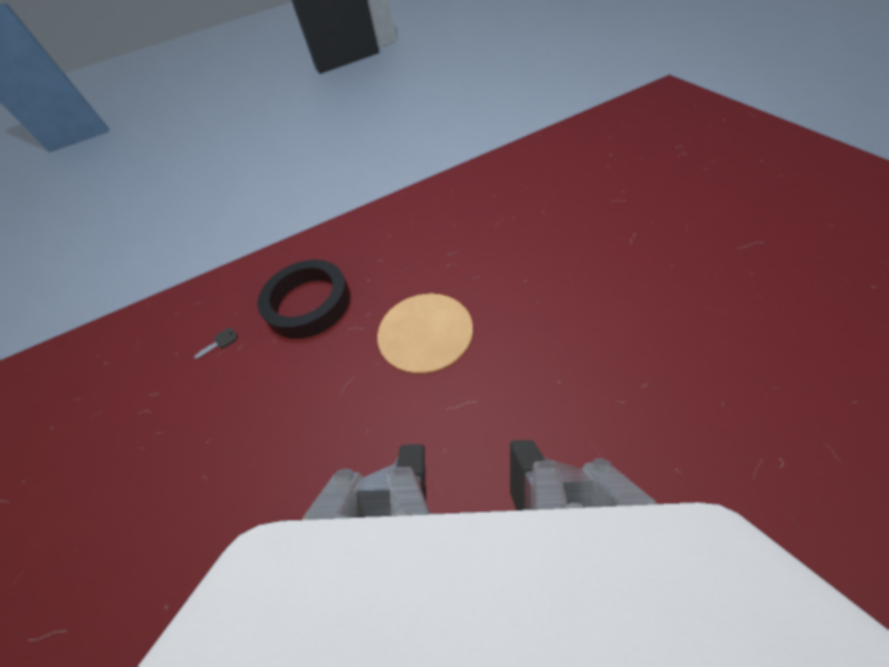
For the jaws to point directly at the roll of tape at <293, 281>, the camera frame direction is up.
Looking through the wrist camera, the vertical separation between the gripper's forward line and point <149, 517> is 15 cm down.
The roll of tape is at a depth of 49 cm.
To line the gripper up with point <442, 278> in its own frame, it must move 6 cm up.
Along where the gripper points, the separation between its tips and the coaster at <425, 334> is 30 cm.
